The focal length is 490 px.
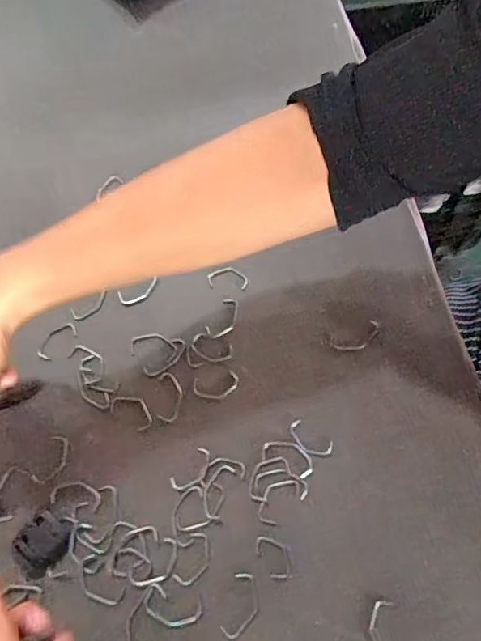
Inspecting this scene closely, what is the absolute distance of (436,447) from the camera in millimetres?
348

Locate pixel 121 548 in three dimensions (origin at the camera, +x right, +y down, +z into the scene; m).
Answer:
(-0.080, 0.153, 0.338)

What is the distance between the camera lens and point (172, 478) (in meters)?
0.352

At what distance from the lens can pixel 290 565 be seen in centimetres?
32.8

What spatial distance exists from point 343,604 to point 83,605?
168 mm

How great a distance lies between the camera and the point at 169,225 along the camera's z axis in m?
0.299

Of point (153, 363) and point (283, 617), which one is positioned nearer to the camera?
point (283, 617)

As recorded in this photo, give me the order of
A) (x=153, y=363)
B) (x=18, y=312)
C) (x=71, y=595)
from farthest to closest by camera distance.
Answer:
(x=153, y=363)
(x=71, y=595)
(x=18, y=312)

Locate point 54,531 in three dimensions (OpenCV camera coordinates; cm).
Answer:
(-12.6, 14.3, 34.5)

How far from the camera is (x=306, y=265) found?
40.6 centimetres

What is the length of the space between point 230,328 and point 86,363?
0.116 meters

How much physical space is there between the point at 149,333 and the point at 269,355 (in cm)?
9.8

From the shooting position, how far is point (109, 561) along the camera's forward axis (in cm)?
33.6

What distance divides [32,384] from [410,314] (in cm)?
28.9

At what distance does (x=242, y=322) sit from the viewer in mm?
392

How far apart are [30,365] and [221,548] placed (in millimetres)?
203

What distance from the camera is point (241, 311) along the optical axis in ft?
1.296

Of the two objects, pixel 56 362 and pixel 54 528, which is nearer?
pixel 54 528

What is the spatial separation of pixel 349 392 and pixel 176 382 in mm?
131

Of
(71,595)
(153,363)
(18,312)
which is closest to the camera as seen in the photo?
(18,312)

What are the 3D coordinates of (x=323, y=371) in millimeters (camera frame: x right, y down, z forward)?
(64, 39, 373)

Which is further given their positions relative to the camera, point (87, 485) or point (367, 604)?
point (87, 485)

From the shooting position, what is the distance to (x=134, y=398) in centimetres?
37.6
